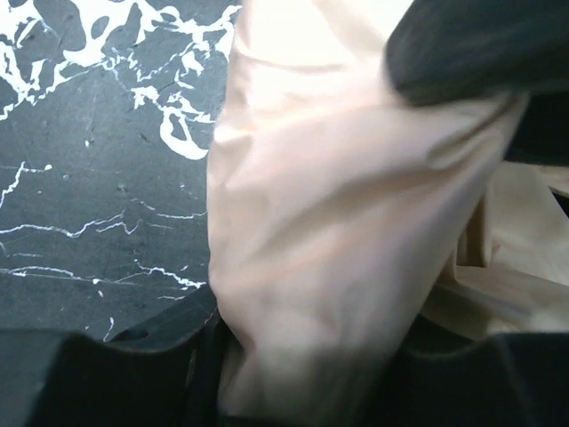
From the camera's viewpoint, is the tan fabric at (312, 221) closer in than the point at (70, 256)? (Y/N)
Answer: Y
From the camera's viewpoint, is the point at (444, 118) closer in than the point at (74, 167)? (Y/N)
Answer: Y
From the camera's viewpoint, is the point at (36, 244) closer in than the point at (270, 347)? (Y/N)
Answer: N
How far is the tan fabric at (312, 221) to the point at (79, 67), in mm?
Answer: approximately 125 millimeters
